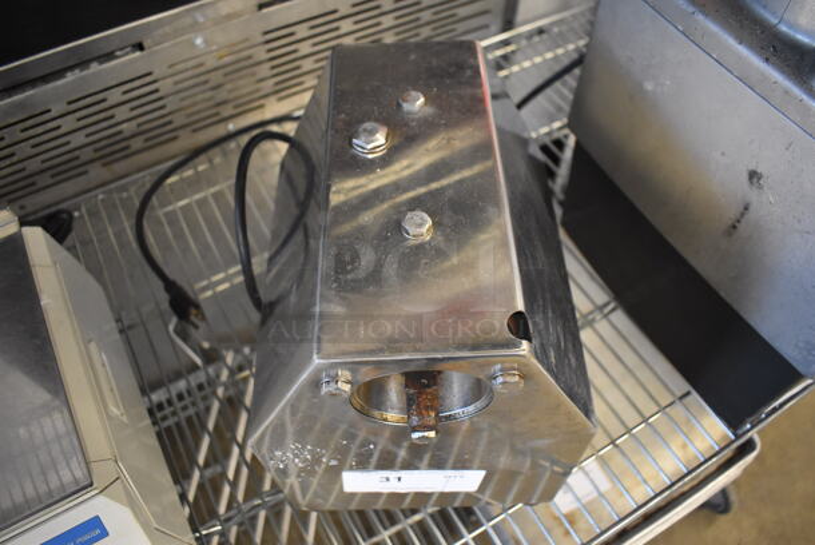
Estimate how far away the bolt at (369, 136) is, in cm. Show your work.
Edge pixels: (351, 138), (388, 138)
True size ≈ 2.1 cm
Apparent size = 388 − 351 = 37 px
Focal length ≈ 610 px
Depth = focal length × true size / apparent size = 610 × 2.1 / 37 = 34.6 cm
